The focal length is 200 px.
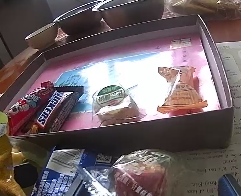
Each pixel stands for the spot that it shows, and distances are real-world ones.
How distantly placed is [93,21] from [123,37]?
10.68 inches

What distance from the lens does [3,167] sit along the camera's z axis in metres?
0.103

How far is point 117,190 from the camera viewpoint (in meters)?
0.092

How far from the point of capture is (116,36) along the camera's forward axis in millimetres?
333

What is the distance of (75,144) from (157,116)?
0.073 m

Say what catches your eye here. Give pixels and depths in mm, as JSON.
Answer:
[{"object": "soft red cake", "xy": [140, 186], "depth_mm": 91}]

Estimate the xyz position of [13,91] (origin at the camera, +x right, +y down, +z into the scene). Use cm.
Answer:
(-18.0, -1.6, 30.7)

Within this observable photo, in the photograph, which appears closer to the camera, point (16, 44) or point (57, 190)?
point (57, 190)

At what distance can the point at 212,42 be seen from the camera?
0.198 meters

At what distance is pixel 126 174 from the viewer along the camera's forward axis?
97mm

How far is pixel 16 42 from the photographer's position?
1.015 m

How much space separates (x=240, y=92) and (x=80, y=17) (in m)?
0.475

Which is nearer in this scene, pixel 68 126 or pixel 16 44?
pixel 68 126

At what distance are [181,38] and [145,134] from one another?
0.205 metres

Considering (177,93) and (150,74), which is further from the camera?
(150,74)

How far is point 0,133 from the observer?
0.175m

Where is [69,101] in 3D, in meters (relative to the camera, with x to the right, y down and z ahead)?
(-0.057, 0.003, 0.221)

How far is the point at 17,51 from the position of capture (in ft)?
3.363
